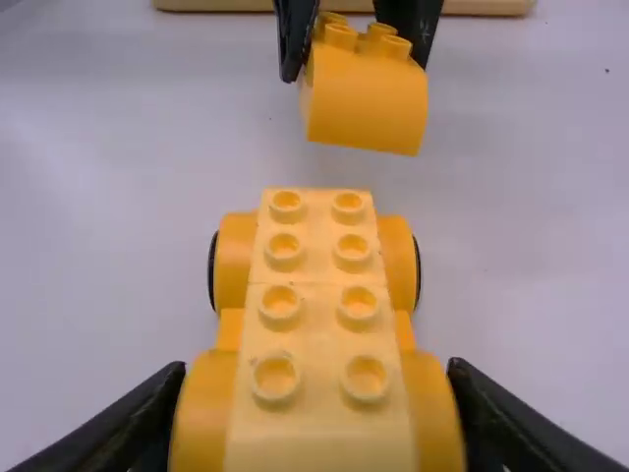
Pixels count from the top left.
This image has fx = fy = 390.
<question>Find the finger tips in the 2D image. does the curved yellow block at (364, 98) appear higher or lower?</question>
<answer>higher</answer>
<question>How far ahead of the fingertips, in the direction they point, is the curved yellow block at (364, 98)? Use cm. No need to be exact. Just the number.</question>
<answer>4</answer>
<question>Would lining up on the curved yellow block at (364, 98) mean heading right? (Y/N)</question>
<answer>Y</answer>
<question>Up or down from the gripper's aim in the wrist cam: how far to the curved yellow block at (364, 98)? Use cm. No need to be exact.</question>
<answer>up: 6</answer>
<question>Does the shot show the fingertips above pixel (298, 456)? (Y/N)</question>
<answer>Y</answer>
